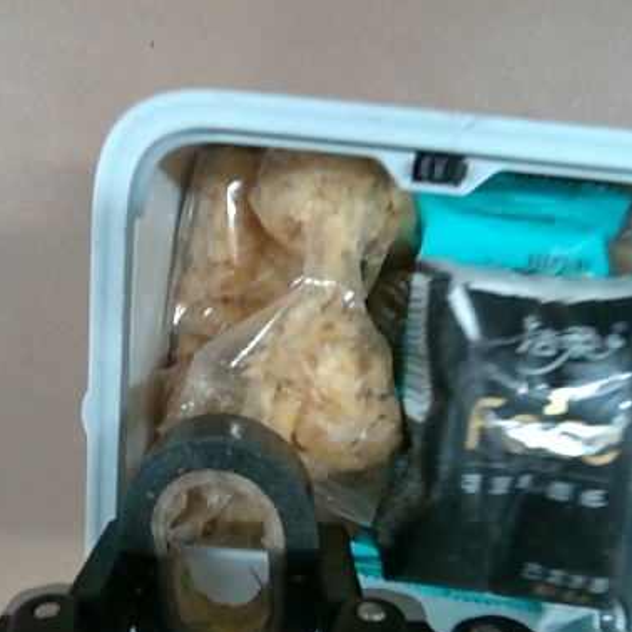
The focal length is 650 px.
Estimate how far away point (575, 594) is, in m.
0.165
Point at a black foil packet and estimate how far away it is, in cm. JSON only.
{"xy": [537, 437], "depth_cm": 16.0}
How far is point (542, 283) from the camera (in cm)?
15.9
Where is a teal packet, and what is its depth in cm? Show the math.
Position in the image: (512, 226)
Opposite edges: (418, 212), (616, 233)
Size in pixels = sqrt((616 - 418)**2 + (233 - 212)**2) = 199 px
Real size ~ 5.2 cm
Distance from the camera = focal length * real size / size in pixels = 650 * 5.2 / 199 = 17.0 cm
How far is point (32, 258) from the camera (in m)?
0.261
